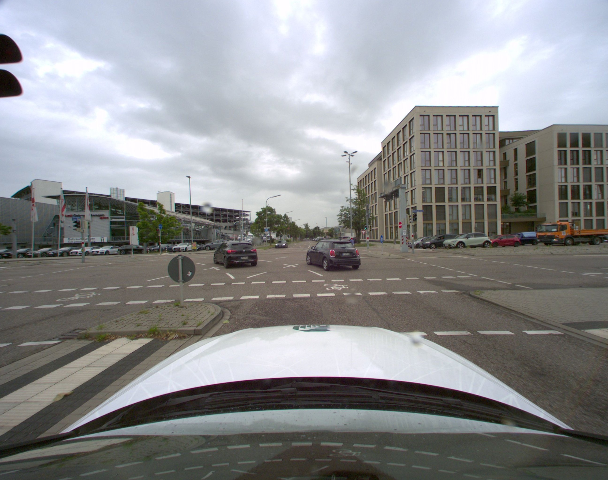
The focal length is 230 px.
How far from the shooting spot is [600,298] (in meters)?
5.30

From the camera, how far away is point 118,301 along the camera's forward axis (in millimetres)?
5910

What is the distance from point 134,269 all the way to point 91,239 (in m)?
47.6

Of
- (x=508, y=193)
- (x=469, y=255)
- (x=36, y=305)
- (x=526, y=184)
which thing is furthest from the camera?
(x=508, y=193)

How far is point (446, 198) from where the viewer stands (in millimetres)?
44464

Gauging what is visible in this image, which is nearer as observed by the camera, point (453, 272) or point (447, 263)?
point (453, 272)

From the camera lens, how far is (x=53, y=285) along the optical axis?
324 inches

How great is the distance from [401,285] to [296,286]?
133 inches

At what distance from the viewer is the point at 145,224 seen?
94.0ft

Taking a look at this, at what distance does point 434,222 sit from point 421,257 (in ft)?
111

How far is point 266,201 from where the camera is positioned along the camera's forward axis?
40.9 meters

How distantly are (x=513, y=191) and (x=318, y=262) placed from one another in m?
66.5

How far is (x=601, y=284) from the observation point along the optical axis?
689 cm

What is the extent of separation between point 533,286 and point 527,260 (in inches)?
307

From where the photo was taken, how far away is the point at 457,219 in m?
44.7

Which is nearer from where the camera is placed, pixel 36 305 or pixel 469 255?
pixel 36 305

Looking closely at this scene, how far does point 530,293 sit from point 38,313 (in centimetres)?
1174

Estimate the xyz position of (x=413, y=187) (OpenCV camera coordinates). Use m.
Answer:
(21.26, -10.13, 45.79)

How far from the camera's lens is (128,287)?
7.66m

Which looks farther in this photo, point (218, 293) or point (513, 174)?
point (513, 174)

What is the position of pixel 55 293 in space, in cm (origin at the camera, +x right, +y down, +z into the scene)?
(-788, 167, 709)

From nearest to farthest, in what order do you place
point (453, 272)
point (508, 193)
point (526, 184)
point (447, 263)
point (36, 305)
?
point (36, 305) → point (453, 272) → point (447, 263) → point (526, 184) → point (508, 193)

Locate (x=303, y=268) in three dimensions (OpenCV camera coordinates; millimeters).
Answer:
(-238, 1462, 11461)
